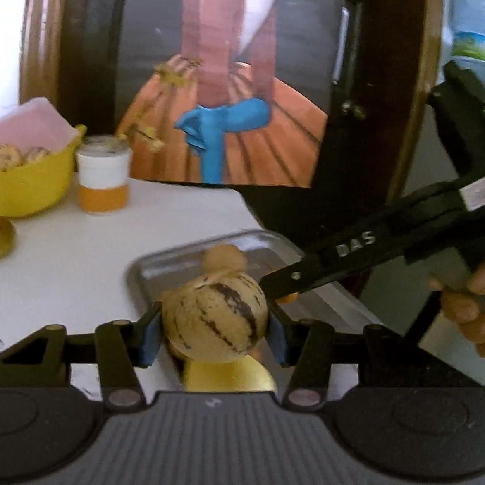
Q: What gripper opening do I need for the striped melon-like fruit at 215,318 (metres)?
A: To fit around the striped melon-like fruit at 215,318, the fingers should spread 0.05 m.
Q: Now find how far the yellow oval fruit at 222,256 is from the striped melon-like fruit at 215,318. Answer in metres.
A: The striped melon-like fruit at 215,318 and the yellow oval fruit at 222,256 sit about 0.20 m from each other.
